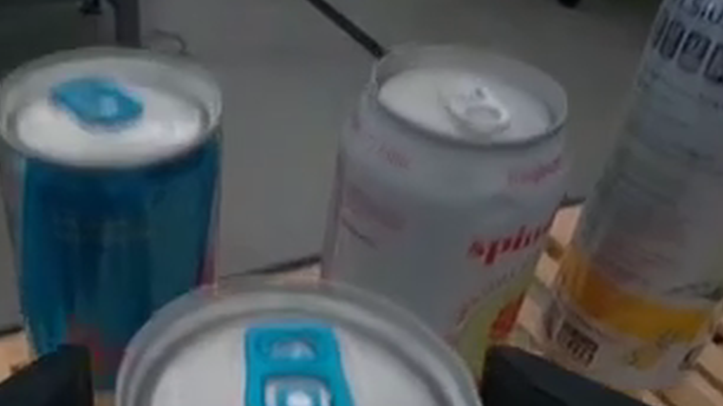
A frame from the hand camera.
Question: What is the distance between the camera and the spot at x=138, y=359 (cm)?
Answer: Roughly 10.5cm

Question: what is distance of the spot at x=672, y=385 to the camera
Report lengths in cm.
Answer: Roughly 29.9cm

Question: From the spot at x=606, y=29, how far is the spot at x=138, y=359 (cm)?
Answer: Roughly 357.0cm

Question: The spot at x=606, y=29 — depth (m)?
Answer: Roughly 3.445m

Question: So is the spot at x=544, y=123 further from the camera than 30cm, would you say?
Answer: No

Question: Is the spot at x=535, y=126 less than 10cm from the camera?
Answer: No

